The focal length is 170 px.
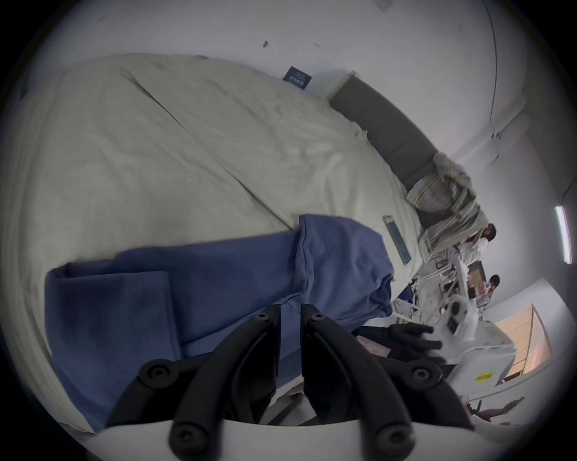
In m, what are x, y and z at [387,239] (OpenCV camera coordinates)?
(0.275, 0.025, 0.428)

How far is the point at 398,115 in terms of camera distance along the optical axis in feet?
2.074

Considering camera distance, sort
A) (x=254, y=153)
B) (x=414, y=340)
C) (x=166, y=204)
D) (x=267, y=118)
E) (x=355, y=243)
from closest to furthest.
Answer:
(x=414, y=340) → (x=166, y=204) → (x=355, y=243) → (x=254, y=153) → (x=267, y=118)

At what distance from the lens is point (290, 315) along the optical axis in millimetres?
173

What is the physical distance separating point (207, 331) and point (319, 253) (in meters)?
0.157

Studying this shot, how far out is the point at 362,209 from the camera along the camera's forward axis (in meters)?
0.405

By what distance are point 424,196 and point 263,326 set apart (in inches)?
31.39

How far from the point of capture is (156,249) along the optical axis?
0.437 ft

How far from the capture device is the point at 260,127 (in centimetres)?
32.7

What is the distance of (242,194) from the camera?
0.742 feet

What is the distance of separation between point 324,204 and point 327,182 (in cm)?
7.1

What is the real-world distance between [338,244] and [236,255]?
0.450ft

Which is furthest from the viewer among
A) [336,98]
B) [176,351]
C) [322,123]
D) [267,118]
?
[336,98]

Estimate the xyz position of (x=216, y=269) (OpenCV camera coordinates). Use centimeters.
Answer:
(-7.2, 3.9, 15.9)

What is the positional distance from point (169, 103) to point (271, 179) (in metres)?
0.264

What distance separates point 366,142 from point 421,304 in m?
1.980

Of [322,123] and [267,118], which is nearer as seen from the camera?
[267,118]

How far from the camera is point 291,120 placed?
427mm

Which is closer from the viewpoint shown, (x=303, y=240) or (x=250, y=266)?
(x=250, y=266)

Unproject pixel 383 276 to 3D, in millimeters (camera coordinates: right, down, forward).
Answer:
(146, 70, 232)

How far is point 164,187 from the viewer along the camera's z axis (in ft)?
0.543

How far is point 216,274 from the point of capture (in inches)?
6.17

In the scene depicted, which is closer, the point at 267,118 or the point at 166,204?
the point at 166,204
